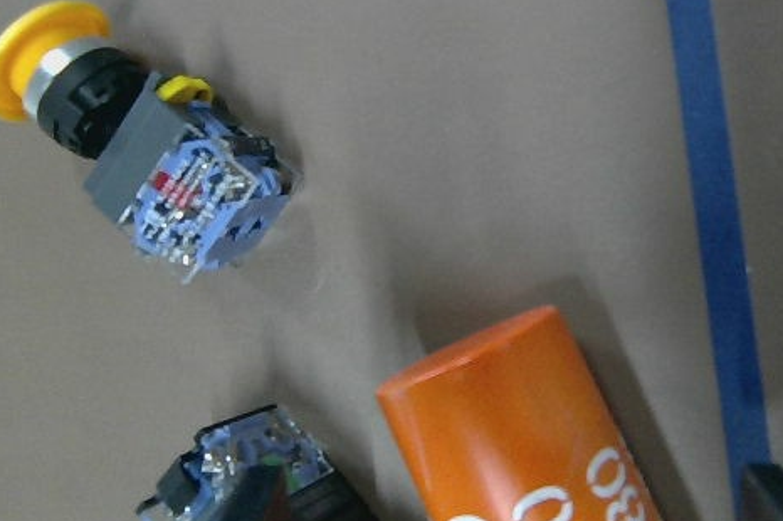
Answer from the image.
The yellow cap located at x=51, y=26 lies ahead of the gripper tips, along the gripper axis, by 4.6 centimetres.
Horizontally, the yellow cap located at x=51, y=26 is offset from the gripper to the left.
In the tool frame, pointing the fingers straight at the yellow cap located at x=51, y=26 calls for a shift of 11.5 centimetres to the left and 9.7 centimetres up.
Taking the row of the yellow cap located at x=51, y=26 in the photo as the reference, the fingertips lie below it.
